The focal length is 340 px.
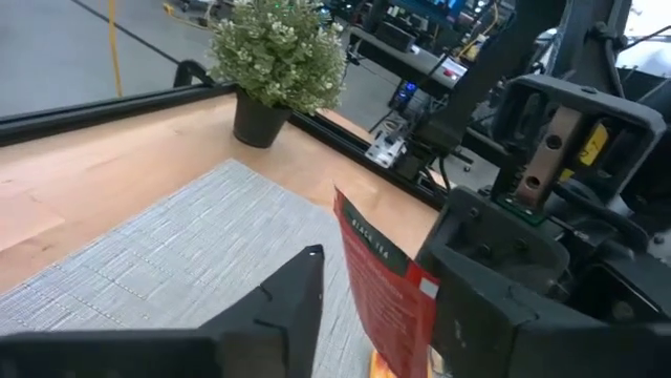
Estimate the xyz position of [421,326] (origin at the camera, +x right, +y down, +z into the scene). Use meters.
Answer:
(0.023, 0.037, 0.094)

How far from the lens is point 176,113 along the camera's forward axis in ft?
1.652

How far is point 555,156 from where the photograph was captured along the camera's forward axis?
0.143 metres

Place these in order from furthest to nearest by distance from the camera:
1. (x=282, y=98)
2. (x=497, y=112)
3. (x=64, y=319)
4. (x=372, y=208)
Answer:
(x=372, y=208) > (x=282, y=98) > (x=64, y=319) > (x=497, y=112)

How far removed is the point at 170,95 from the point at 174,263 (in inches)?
12.33

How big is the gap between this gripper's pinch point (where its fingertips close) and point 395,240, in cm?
39.1

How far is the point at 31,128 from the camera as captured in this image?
1.126 ft

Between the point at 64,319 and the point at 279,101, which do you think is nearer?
the point at 64,319

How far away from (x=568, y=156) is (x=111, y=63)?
290.8cm

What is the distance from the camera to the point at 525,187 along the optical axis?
5.99 inches

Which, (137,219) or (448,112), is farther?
(448,112)

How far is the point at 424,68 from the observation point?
1.067 m

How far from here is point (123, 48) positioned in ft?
8.528

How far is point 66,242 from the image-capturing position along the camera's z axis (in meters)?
0.277

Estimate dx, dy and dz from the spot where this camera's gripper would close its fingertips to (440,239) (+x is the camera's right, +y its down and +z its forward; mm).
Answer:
(38, 3, 50)

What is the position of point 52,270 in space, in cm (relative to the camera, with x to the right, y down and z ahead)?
(-21.6, 5.9, 25.4)

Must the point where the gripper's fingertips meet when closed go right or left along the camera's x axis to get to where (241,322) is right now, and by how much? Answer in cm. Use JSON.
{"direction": "left", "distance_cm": 2.7}

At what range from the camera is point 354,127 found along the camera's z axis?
775 millimetres

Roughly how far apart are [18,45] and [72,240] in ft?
8.598

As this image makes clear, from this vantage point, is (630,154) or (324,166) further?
(324,166)

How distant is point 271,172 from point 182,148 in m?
0.120

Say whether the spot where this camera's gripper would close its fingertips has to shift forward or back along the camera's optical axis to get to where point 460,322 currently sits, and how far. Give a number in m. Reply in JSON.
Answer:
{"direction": "back", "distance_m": 0.030}

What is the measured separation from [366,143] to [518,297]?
0.638 metres

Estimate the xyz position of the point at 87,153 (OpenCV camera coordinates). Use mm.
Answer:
(-272, -42, 365)

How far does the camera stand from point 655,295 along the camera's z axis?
0.474ft

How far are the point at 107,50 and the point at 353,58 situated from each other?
224.2 centimetres

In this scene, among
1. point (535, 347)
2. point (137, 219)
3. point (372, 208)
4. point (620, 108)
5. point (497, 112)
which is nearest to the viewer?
point (535, 347)
